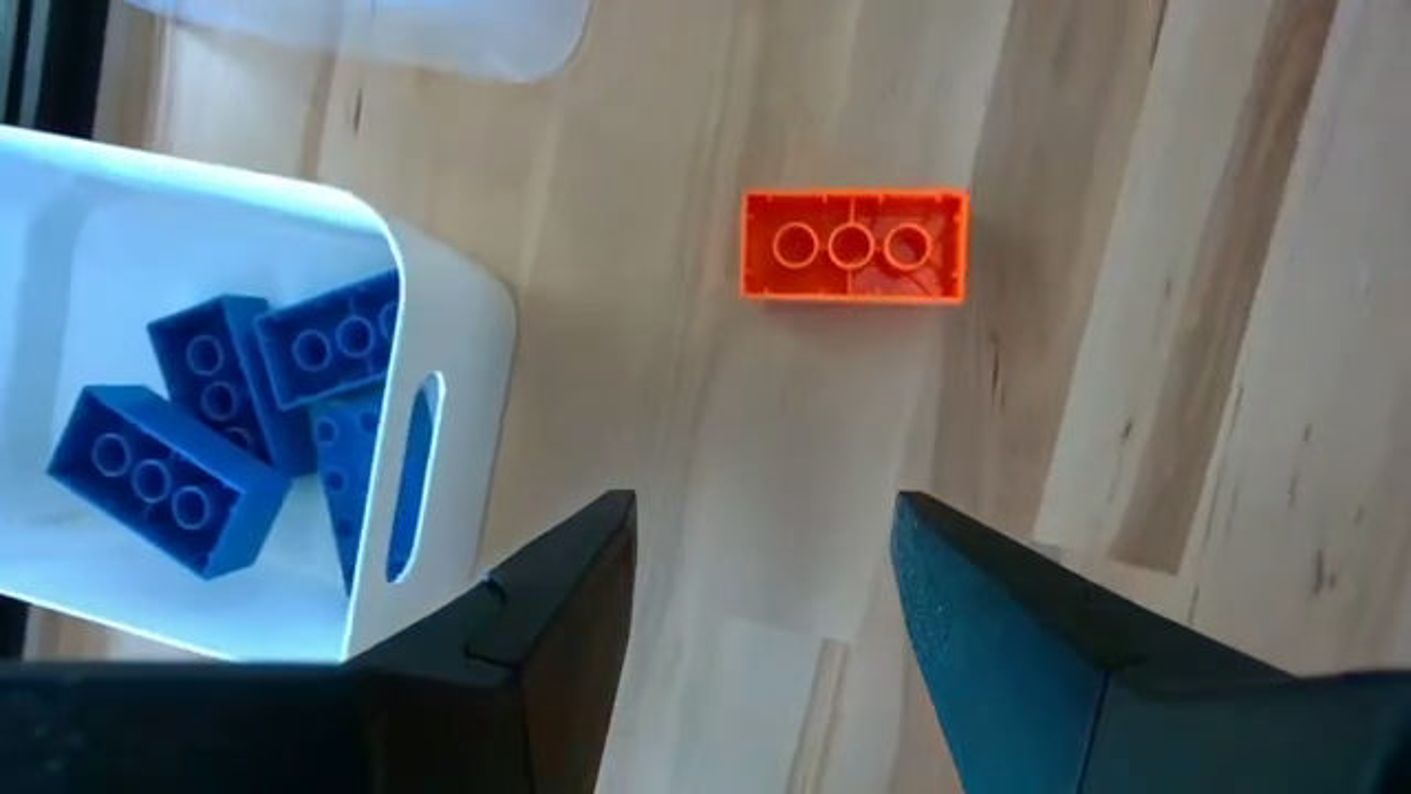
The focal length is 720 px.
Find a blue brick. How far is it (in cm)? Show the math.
Location: (325, 338)
Edges: (322, 293), (354, 390)
Size in the image = sqrt((354 - 322)**2 + (390 - 293)**2) = 102 px
True size ~ 3.3 cm
Distance = focal length * true size / size in the image = 720 * 3.3 / 102 = 23.3 cm
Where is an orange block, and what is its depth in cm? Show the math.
Location: (841, 245)
Edges: (741, 247), (966, 247)
Size in the image = 966 - 741 = 225 px
True size ~ 6.5 cm
Distance = focal length * true size / size in the image = 720 * 6.5 / 225 = 20.8 cm
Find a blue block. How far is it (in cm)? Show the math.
Location: (144, 462)
Edges: (71, 415), (264, 539)
Size in the image = sqrt((264 - 71)**2 + (539 - 415)**2) = 229 px
True size ~ 6.8 cm
Distance = focal length * true size / size in the image = 720 * 6.8 / 229 = 21.4 cm
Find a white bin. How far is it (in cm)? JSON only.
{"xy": [139, 232], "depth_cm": 26.2}
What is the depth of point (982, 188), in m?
0.22
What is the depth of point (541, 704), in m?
0.06
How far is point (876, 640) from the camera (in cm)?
23.2
